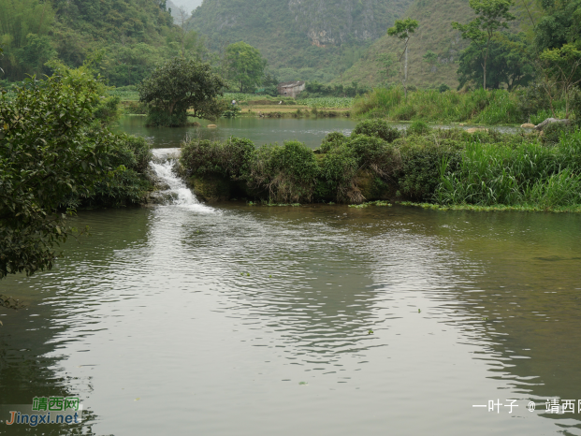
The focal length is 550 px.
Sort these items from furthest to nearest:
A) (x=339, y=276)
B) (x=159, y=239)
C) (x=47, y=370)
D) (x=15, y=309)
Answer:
(x=159, y=239) → (x=339, y=276) → (x=15, y=309) → (x=47, y=370)

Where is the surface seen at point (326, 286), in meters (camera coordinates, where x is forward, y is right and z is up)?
(8.24, 0.55, -1.03)

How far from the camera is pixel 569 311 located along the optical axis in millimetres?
7193

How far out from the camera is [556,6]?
1702 inches

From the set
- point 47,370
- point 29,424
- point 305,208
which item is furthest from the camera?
point 305,208

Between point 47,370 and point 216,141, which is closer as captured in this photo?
point 47,370

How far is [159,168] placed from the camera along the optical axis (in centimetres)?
1725

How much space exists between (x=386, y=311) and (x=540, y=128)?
55.9 ft

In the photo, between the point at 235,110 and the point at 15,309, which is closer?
the point at 15,309

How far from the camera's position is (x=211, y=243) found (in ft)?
36.6

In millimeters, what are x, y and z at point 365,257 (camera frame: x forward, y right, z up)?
(10063, 1367, -726)

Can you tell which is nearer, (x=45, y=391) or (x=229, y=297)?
(x=45, y=391)

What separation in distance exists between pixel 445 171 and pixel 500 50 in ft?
182

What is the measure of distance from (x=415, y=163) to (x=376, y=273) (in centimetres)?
809

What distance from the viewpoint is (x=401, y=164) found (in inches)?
653

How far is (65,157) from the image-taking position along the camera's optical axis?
18.9ft

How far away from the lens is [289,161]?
15987 millimetres

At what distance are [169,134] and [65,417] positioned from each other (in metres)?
23.4

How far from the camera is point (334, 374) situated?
17.7 feet

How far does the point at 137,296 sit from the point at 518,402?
203 inches

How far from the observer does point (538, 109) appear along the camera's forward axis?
28.9m

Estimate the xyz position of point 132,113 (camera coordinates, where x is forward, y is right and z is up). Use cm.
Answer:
(4398, -1251, 826)

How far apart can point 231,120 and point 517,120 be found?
72.1 ft
